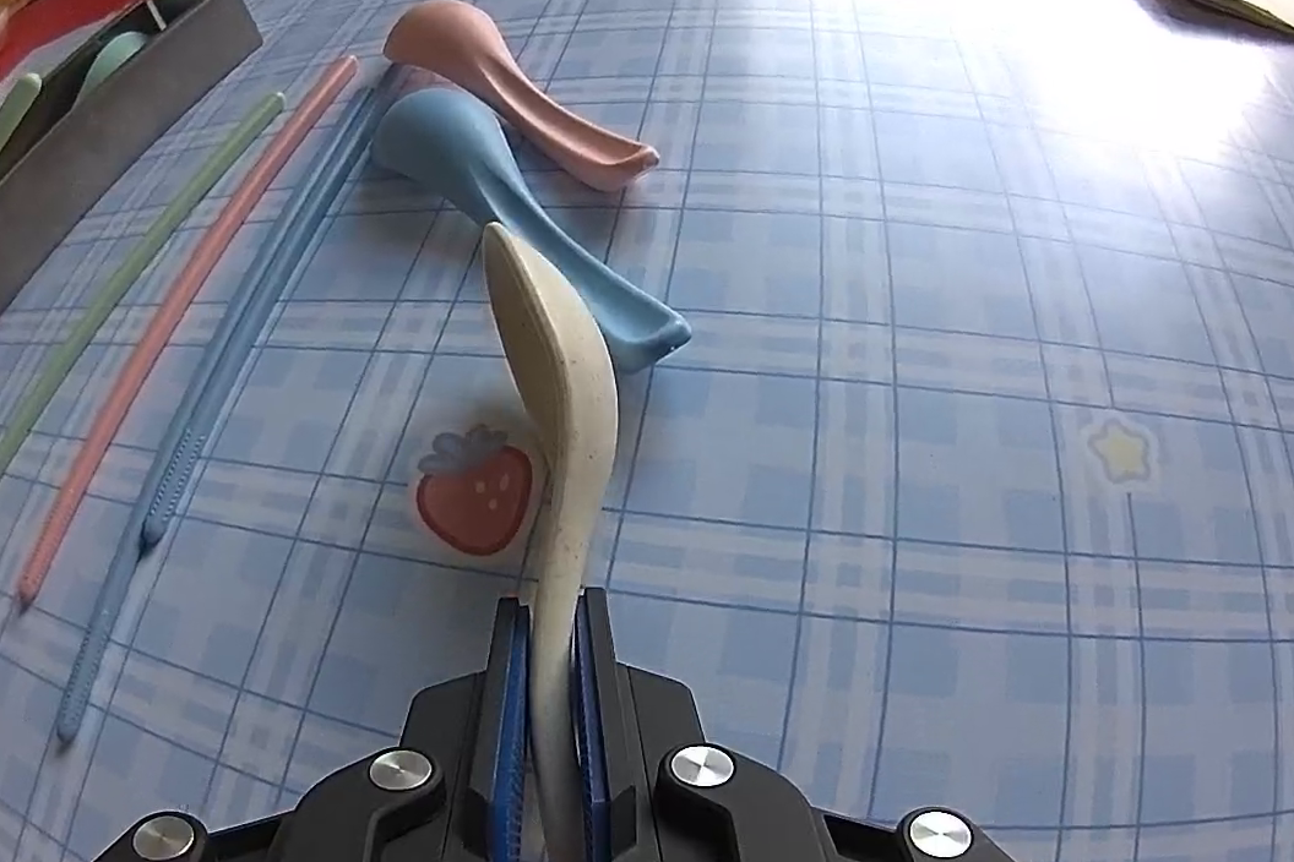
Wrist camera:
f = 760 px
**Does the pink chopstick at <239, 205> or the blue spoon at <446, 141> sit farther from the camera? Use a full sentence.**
Between the pink chopstick at <239, 205> and the blue spoon at <446, 141>, the more distant from the lens is the pink chopstick.

